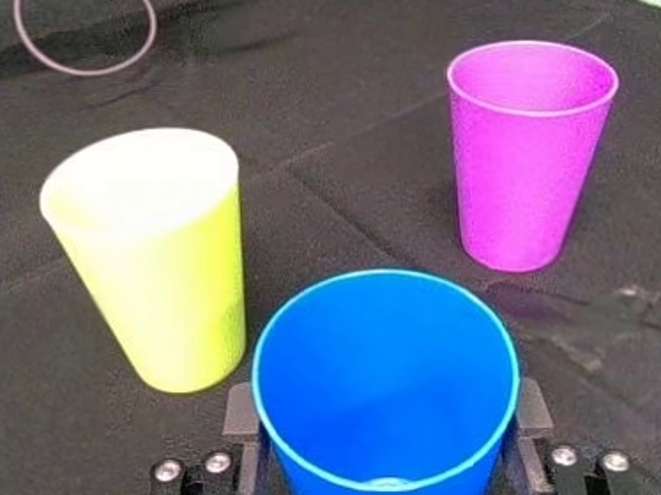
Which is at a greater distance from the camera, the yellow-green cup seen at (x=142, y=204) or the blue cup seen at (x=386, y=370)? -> The yellow-green cup
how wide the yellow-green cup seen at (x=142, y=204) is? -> 5.3 cm
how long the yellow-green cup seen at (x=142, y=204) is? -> 9.2 cm
